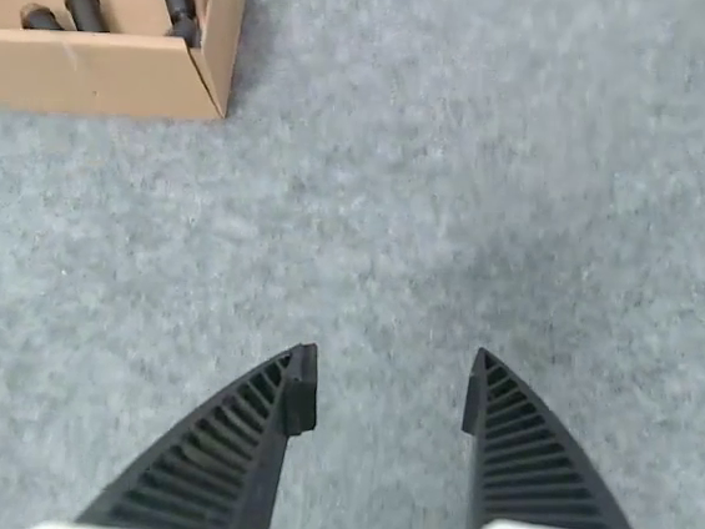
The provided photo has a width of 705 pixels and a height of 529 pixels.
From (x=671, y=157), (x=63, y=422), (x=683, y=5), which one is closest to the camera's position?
(x=63, y=422)

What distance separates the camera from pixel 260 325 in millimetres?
301

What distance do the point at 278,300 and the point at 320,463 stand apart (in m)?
0.087

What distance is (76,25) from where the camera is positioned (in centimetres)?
34.5

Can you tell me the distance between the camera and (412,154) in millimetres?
329

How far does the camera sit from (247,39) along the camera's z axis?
1.173 ft

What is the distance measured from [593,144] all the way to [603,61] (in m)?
0.058

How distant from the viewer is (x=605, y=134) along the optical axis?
329mm

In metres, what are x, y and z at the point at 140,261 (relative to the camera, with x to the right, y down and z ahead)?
(-0.117, -0.002, 0.314)

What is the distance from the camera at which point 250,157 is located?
13.07 inches

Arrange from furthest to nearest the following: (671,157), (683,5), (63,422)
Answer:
1. (683,5)
2. (671,157)
3. (63,422)

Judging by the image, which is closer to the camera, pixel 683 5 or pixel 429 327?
pixel 429 327

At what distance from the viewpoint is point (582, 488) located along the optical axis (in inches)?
3.43

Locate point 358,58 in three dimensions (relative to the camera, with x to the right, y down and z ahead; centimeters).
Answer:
(0.4, -12.8, 35.0)

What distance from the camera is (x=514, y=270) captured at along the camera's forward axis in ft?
1.004

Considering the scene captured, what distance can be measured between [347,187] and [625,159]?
16.1 cm

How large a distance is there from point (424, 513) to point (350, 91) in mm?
239

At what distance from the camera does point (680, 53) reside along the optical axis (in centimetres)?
34.4

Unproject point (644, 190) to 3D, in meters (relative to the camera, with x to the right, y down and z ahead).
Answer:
(0.165, -0.042, 0.318)

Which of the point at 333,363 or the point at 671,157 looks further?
the point at 671,157

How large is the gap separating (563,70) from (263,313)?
231mm

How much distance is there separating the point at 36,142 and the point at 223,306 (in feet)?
0.509

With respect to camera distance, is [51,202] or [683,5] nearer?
[51,202]
